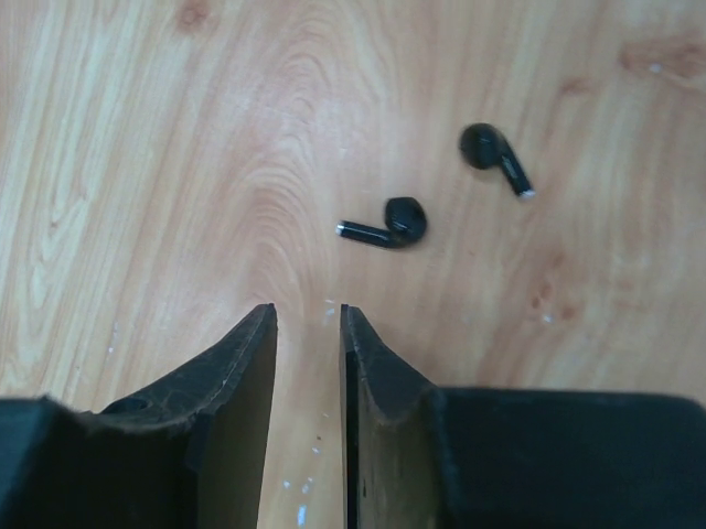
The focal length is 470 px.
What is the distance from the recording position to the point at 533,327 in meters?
0.17

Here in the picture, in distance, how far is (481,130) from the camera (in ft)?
0.53

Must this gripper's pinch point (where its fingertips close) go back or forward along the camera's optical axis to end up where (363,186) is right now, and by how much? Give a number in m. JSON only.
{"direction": "forward", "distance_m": 0.027}

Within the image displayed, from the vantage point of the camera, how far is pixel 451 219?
0.17 meters

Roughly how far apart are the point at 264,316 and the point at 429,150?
0.09 m

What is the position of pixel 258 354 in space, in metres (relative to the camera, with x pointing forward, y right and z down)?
(0.118, -0.024, 0.023)

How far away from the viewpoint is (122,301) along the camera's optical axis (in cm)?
18.4

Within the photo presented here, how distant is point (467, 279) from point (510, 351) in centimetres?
3.0

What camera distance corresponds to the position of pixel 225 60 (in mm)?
177

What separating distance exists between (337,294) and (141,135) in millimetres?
99

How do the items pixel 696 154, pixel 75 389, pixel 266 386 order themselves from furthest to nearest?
pixel 75 389
pixel 696 154
pixel 266 386

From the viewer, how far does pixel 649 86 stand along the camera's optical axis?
0.17 meters

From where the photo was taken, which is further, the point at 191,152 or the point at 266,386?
the point at 191,152

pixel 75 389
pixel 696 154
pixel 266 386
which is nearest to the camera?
pixel 266 386

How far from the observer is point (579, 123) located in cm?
16.9

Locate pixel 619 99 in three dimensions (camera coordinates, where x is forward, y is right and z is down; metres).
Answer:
(0.168, 0.091, -0.057)

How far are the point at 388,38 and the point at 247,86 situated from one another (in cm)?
5.5

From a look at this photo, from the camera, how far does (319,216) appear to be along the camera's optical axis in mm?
177

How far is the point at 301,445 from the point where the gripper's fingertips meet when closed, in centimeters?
6.3

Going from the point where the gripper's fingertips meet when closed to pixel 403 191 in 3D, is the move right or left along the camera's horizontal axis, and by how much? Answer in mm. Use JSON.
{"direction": "right", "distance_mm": 34}

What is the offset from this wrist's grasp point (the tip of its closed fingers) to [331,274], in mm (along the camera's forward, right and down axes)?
(29, 8, -13)

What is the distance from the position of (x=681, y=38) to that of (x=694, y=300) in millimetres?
89

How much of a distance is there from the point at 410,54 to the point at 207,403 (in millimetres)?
145

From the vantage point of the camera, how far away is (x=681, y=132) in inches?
6.57

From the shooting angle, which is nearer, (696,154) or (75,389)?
(696,154)

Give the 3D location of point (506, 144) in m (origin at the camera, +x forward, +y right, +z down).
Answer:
(0.166, 0.052, -0.041)

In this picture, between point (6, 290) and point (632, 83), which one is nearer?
point (632, 83)
